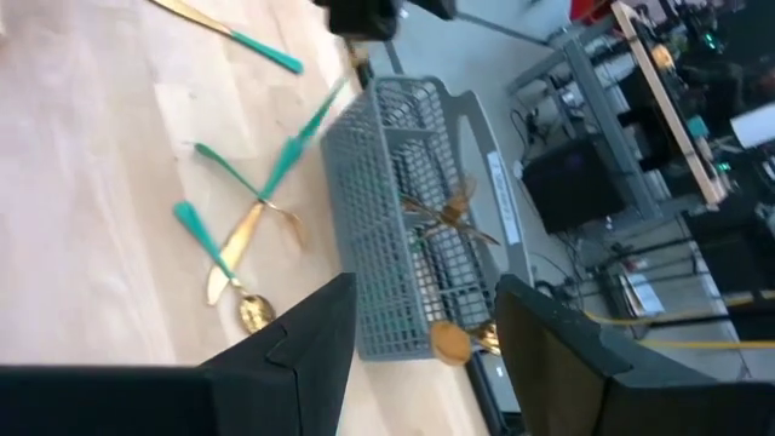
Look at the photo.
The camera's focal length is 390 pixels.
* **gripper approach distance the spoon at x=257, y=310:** 25.1 centimetres
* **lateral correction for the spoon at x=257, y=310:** left
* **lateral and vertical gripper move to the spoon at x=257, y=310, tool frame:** 14.9 centimetres to the left, 17.6 centimetres down
